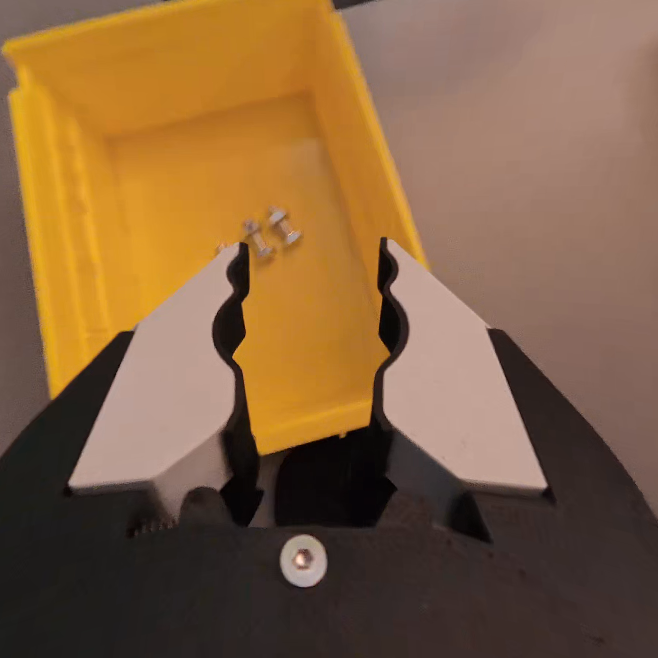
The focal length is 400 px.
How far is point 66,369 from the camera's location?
0.22 metres

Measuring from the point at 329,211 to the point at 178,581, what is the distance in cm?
30.6

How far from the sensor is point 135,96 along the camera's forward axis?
0.29 meters

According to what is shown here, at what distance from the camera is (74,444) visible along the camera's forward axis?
0.07 meters

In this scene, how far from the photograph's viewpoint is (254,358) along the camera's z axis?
0.32 metres

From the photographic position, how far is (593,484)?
0.07 metres

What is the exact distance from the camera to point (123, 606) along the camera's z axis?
5.0cm

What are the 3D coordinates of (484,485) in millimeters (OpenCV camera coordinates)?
(24, 23, 67)

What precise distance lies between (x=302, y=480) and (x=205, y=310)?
0.23m

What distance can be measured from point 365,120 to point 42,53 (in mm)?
215

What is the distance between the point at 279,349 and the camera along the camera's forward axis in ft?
1.05

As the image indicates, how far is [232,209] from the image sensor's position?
326mm

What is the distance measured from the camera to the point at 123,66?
26.1 centimetres

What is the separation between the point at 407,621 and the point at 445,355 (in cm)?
4.9

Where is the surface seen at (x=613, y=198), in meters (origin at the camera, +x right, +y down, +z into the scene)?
(0.241, -0.114, 0.338)

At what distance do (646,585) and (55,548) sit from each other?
3.06 inches

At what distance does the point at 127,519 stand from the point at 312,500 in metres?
0.26

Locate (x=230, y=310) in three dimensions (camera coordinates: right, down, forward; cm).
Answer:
(-2.5, -0.6, 10.1)
